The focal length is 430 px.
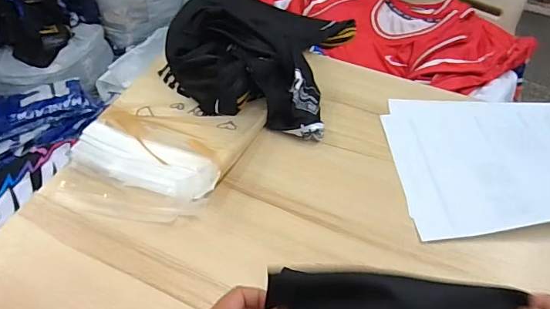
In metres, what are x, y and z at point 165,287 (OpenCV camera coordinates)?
(-0.118, 0.144, 0.470)

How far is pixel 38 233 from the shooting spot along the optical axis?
51.3cm

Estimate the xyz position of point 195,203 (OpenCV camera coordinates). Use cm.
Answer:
(-9.8, 6.1, 53.2)

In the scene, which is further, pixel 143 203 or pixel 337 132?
pixel 337 132

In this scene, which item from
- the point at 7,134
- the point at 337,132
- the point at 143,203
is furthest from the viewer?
the point at 7,134

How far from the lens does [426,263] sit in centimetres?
48.0

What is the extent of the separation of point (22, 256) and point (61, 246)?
0.042 metres

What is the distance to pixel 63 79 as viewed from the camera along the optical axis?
5.312ft

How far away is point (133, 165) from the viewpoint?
1.860 ft

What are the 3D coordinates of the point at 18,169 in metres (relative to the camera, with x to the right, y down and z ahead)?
(-0.501, 0.030, 0.850)

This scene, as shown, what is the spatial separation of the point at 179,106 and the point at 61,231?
22.9 cm

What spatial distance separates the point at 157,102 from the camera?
2.094 feet

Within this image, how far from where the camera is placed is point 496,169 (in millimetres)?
566

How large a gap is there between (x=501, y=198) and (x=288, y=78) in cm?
32.8

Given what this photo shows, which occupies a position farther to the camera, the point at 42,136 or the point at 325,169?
the point at 42,136

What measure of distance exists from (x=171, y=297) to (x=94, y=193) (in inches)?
7.13

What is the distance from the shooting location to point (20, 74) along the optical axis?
155.9 cm

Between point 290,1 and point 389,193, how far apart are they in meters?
0.561

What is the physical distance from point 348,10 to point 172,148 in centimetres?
64.6

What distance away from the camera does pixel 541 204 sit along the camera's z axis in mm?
523

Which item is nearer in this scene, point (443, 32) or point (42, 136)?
point (443, 32)

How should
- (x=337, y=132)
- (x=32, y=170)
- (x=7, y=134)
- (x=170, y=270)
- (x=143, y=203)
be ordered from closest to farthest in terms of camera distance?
(x=170, y=270)
(x=143, y=203)
(x=337, y=132)
(x=32, y=170)
(x=7, y=134)

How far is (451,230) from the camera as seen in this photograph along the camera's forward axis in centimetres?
51.0
